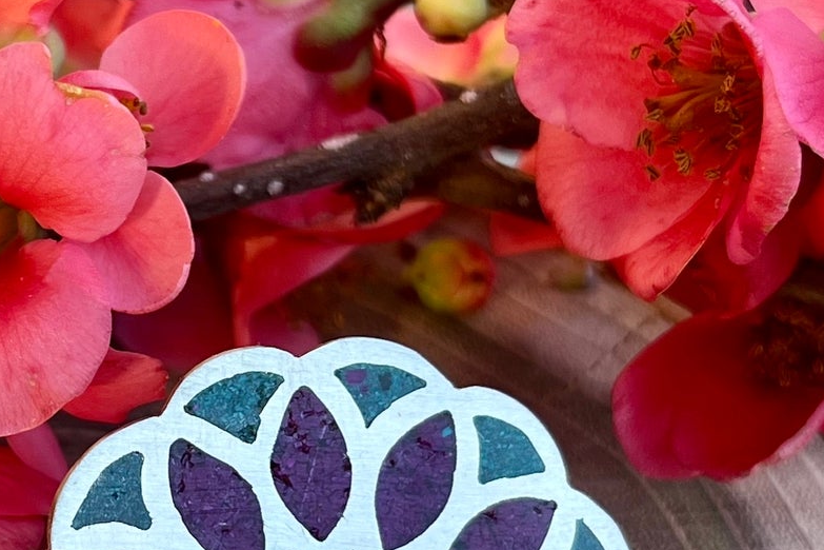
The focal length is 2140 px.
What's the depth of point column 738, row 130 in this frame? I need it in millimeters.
165 mm
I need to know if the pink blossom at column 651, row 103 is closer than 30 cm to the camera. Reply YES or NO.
YES
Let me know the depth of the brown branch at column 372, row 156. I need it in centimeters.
17.1 cm
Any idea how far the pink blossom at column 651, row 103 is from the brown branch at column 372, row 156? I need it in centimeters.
2.2 cm
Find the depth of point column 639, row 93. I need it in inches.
6.4 in
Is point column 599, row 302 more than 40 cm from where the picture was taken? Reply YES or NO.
NO
